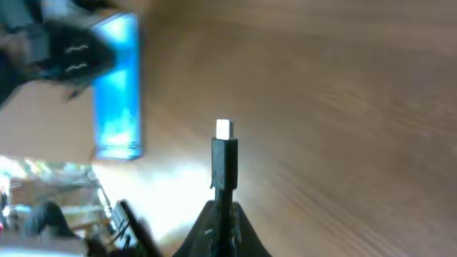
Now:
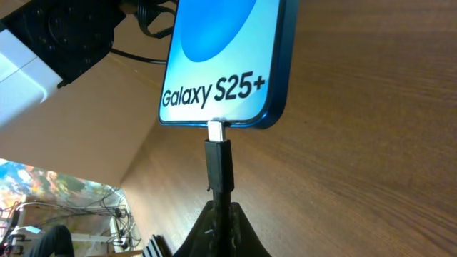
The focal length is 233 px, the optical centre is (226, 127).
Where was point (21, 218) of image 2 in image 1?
[9, 199]
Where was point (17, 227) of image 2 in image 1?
[7, 208]
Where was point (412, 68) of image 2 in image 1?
[278, 61]
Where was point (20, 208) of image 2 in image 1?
[6, 191]
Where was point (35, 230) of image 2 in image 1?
[25, 208]
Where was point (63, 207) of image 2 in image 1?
[49, 184]
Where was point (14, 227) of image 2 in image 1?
[4, 208]
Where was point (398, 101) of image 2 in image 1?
[268, 87]
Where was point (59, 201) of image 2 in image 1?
[44, 180]
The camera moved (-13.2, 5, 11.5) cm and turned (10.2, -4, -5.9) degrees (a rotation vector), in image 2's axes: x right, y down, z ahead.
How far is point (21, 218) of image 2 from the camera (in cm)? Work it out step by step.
Same point in image 1: (9, 199)
Lens distortion: small
With the camera's turn undone = (9, 199) rotated by (-10.2, 4, 5.9) degrees = (17, 219)
Parallax in x = 17 - 21 = -4 px, too small to triangulate
Estimated depth ≈ 177.5 cm
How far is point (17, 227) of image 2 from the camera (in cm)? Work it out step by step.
Same point in image 1: (7, 208)
Lens distortion: small
With the camera's turn undone = (7, 208) rotated by (-10.2, 4, 5.9) degrees = (13, 228)
Parallax in x = 13 - 17 = -4 px, too small to triangulate
Estimated depth ≈ 168.2 cm
